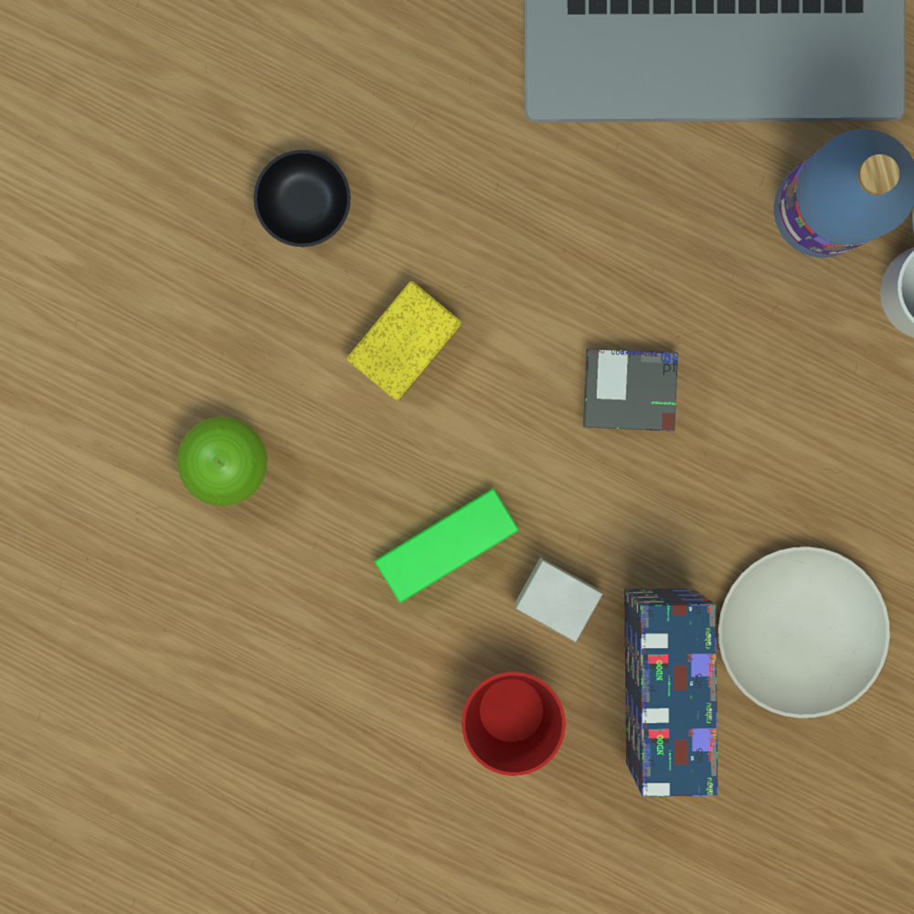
| dist the box @ x=557, y=600 to the bowl @ x=302, y=198 | 0.42 metres |
| the spot at x=717, y=251 → the block @ x=446, y=545 length | 0.36 metres |
| the box @ x=557, y=600 depth | 2.21 metres |
| estimated depth of the block @ x=446, y=545 | 2.25 metres |
| distance the spot at x=913, y=307 to the spot at x=672, y=107 | 0.28 metres |
